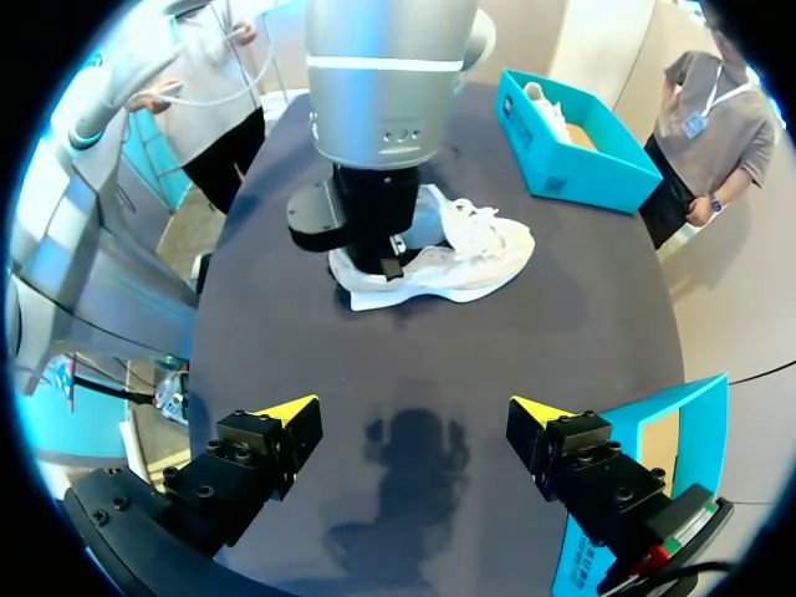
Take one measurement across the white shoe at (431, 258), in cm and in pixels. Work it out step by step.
Actual span ≈ 23.0 cm
Edge pixels: (359, 310), (495, 212)
Span in the image = √((495 − 359)² + (310 − 212)²) = 168 px
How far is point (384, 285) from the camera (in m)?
0.313
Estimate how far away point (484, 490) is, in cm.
28.4
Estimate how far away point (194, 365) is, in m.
0.339
